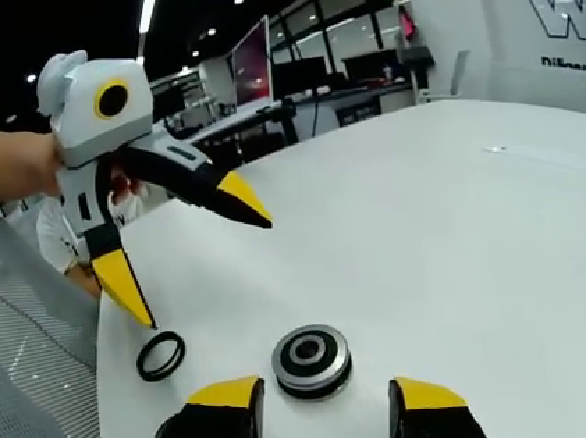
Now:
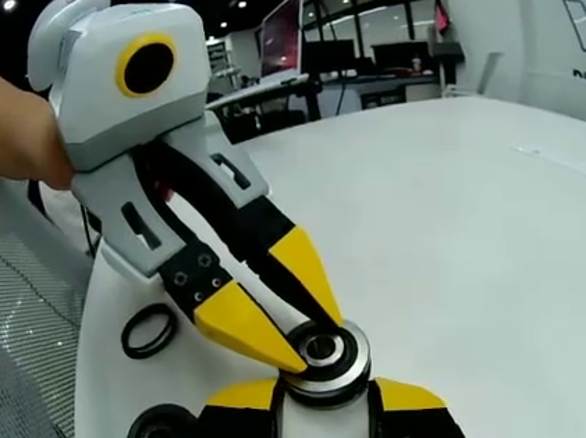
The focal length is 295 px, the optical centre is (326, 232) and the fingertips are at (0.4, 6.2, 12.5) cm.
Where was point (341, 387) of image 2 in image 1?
[325, 380]
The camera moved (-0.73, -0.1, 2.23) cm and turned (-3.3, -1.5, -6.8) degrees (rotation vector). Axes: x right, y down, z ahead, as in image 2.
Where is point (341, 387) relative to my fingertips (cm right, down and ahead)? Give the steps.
In image 1: (325, 380)
Lens distortion: too large to triangulate
Depth ≈ 10.7 cm
Right of the camera ≈ 0.6 cm
Down from the camera ≈ 6.3 cm
Offset = (right, down, depth) - fingertips = (0.6, 6.3, 10.7) - (0.4, 6.2, 12.5) = (0.2, 0.1, -1.8) cm
Is that point where the fingertips would close? yes
